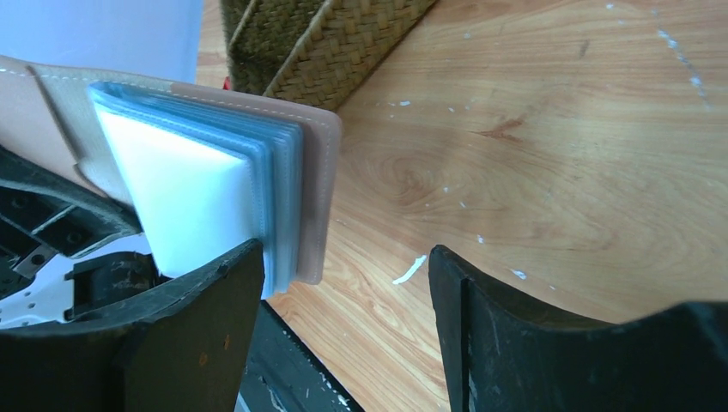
- Looking at the picture, are the fingertips to the right or to the left of the brown wallet at (51, 132)?
- right
- Horizontally in the frame, is the basket at (306, 45) to the right or left of the hand?
- left
- Measured from the camera, is the basket at (306, 45) closer or farther than the brown wallet at (51, 132)?
- farther
- With the basket at (306, 45) as the fixed target, is the brown wallet at (51, 132) moved down or up in the image?
- up
